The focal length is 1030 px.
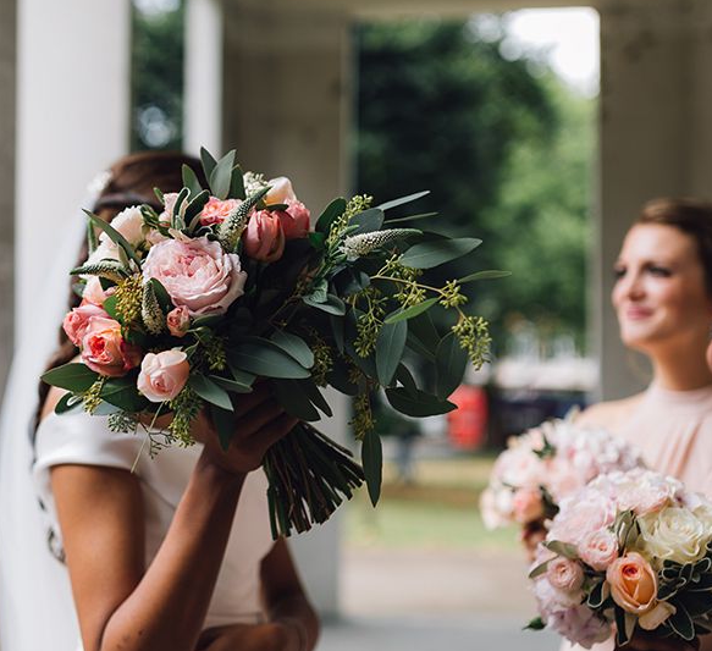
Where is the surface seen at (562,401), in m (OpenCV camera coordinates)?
(3.71, 1.36, 18.61)

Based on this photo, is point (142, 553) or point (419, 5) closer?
point (142, 553)

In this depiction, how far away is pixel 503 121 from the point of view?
19261 mm

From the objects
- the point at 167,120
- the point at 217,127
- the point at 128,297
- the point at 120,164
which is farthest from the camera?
the point at 167,120

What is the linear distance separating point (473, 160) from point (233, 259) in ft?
57.2

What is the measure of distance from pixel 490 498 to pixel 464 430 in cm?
1722

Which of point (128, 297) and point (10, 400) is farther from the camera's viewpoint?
point (10, 400)

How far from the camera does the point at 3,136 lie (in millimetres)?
2987

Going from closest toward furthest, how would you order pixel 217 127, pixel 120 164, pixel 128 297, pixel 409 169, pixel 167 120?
pixel 128 297 → pixel 120 164 → pixel 217 127 → pixel 167 120 → pixel 409 169

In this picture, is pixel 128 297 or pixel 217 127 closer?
pixel 128 297

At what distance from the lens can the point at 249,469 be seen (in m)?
1.60

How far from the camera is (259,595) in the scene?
229 cm

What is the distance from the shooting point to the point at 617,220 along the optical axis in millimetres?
7479

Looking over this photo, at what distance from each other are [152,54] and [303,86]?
7786 millimetres

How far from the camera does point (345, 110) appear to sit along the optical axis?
8.00 meters

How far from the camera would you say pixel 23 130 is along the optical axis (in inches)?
200

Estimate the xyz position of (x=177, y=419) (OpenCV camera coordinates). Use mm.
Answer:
(-252, 133, 1448)

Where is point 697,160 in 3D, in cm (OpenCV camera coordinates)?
(242, -116, 739)

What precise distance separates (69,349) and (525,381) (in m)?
20.2

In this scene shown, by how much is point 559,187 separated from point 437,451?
20.3 feet

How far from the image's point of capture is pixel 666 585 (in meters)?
1.79

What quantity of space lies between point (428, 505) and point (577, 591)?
13.9m

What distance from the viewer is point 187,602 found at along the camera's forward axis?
1.58 metres
